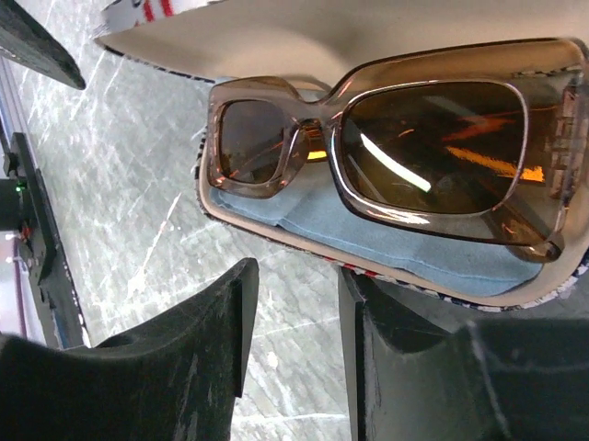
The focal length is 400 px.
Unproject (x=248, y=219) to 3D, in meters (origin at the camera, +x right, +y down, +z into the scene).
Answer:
(-0.016, 0.000, 0.142)

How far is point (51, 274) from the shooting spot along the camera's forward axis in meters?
0.457

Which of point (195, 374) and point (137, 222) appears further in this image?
point (137, 222)

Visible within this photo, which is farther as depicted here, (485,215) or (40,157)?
(40,157)

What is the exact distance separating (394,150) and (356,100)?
0.74 inches

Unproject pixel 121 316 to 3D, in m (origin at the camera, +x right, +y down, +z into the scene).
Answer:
(-0.138, 0.077, 0.325)

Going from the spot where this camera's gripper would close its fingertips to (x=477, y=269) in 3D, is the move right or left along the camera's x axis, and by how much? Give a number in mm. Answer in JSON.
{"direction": "right", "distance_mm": 42}

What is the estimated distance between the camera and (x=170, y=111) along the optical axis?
255mm

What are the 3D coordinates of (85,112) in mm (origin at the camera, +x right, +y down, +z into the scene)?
(-187, -97, 365)

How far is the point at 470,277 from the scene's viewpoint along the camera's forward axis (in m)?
0.095

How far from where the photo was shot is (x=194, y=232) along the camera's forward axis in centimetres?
24.0

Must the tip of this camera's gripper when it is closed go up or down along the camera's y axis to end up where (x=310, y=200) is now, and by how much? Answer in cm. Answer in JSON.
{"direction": "up", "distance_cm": 2.4}

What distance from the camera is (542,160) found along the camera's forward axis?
8.3cm

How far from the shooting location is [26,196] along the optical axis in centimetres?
47.7

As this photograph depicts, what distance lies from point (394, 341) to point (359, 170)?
2.14 inches

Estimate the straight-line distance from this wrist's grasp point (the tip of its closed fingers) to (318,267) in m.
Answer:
0.022

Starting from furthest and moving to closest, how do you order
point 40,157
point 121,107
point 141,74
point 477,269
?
point 40,157
point 121,107
point 141,74
point 477,269

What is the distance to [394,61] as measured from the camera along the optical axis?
0.337ft

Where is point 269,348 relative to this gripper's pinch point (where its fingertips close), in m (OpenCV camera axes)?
(-0.014, 0.044, 0.046)

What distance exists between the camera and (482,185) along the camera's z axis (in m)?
0.090

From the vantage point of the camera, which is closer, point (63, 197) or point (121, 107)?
point (121, 107)

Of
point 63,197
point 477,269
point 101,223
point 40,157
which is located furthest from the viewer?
point 40,157

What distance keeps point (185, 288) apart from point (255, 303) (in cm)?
11.9

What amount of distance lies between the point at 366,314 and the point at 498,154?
4.7 centimetres

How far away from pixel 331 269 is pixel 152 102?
184mm

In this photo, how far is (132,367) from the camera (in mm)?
47
